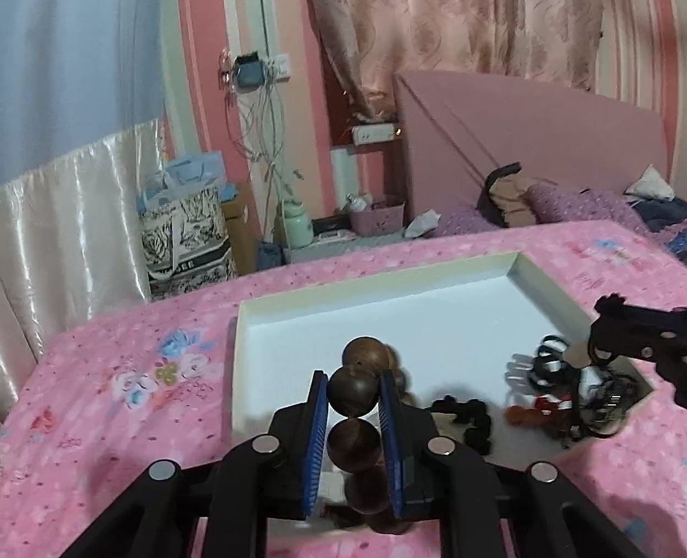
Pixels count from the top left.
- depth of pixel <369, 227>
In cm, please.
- About 116.0 centimetres
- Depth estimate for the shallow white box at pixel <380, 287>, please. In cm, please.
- About 35.1 centimetres
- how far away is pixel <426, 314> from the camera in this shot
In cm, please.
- About 33.5 centimetres
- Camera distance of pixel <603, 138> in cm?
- About 117.1 centimetres
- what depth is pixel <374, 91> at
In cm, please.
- About 104.8 centimetres
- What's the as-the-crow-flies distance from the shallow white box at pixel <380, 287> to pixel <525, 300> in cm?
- About 16.3 centimetres
